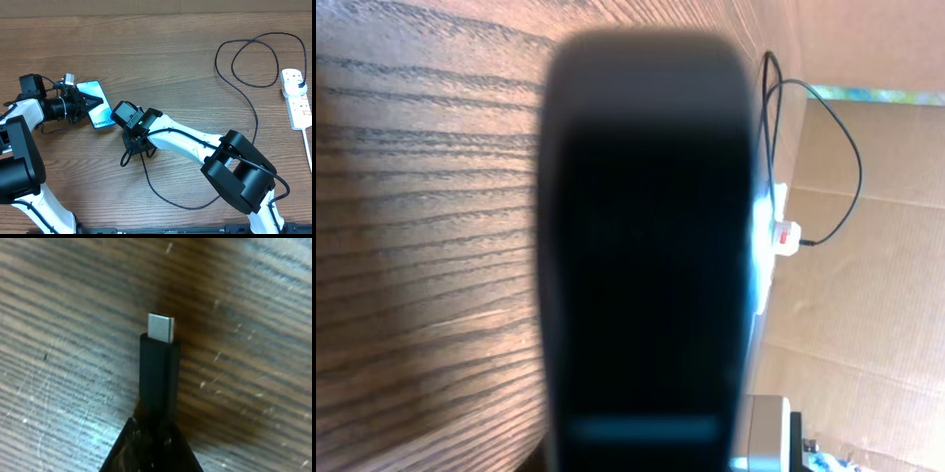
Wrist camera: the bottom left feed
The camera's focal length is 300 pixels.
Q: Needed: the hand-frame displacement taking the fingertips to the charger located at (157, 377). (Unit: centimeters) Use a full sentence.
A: The arm brings its fingertips to the charger located at (157, 377) by translating the gripper 0.0 centimeters to the left, 2.1 centimeters up and 0.1 centimeters forward.
